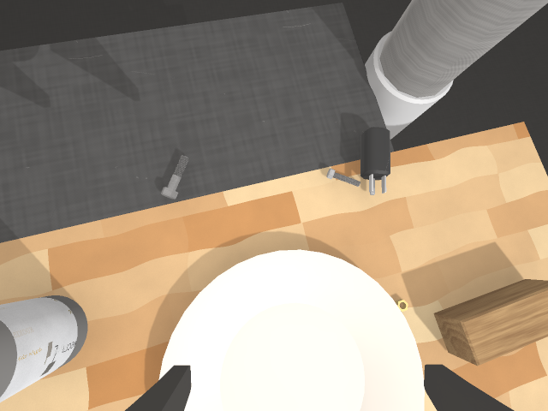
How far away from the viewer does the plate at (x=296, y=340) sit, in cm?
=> In camera coordinates, the plate at (x=296, y=340) has a depth of 25.0 centimeters.
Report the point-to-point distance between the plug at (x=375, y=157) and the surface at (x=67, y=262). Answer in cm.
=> The estimated distance from the surface at (x=67, y=262) to the plug at (x=375, y=157) is 29.1 centimeters.
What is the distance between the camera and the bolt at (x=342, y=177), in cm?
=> From where the picture was taken, the bolt at (x=342, y=177) is about 28.0 centimeters away.
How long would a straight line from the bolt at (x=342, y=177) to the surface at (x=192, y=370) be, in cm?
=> The actual distance between the bolt at (x=342, y=177) and the surface at (x=192, y=370) is close to 21.4 centimeters.
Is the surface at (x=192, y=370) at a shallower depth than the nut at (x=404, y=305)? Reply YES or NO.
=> YES
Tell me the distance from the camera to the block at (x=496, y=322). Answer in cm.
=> The range from the camera to the block at (x=496, y=322) is 23.7 centimeters.
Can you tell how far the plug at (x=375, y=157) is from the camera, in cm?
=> The camera sees the plug at (x=375, y=157) at a depth of 26.7 centimeters.
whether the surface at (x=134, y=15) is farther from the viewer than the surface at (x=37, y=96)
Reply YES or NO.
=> YES
